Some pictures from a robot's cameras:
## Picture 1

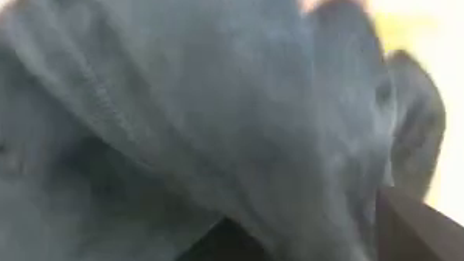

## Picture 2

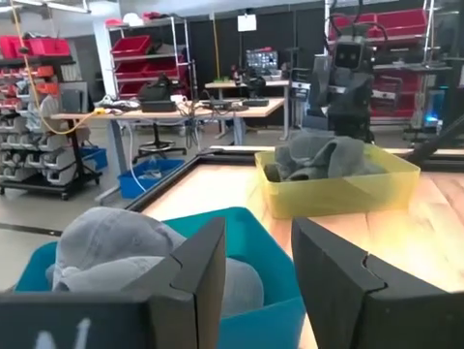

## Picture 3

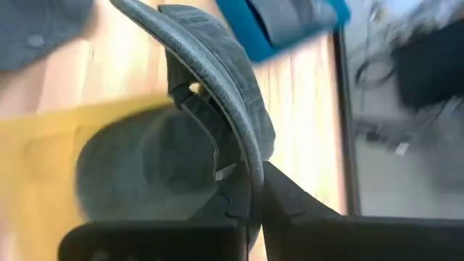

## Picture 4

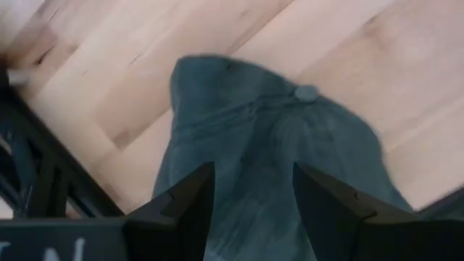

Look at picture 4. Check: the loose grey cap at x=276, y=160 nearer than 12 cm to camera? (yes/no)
No

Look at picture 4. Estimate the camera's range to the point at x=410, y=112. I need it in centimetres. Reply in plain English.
The distance between the lens and the point at x=410, y=112 is 19.4 cm.

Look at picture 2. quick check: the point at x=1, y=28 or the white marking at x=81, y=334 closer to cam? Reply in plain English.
Of the two, the point at x=1, y=28 and the white marking at x=81, y=334, the one nearest the camera is the white marking at x=81, y=334.

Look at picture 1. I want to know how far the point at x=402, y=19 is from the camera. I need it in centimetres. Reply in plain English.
From the lens, the point at x=402, y=19 is about 27.6 cm away.

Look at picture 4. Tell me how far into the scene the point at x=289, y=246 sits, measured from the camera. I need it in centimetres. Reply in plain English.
The point at x=289, y=246 is at a depth of 20.0 cm.

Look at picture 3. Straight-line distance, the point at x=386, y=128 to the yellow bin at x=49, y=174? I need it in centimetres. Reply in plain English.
The direct distance between the point at x=386, y=128 and the yellow bin at x=49, y=174 works out to 156.8 cm.

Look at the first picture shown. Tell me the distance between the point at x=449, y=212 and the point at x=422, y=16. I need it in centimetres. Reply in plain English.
The direct distance between the point at x=449, y=212 and the point at x=422, y=16 works out to 11.5 cm.

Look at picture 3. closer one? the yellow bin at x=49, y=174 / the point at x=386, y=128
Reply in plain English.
Of the point at x=386, y=128 and the yellow bin at x=49, y=174, the one nearer the lens is the yellow bin at x=49, y=174.

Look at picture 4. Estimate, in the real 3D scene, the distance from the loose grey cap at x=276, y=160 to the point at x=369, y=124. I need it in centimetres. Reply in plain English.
As the crow flies, the loose grey cap at x=276, y=160 to the point at x=369, y=124 is 8.8 cm.

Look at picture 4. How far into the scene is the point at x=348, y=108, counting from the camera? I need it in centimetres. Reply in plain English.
The point at x=348, y=108 lies at roughly 20.0 cm from the camera.

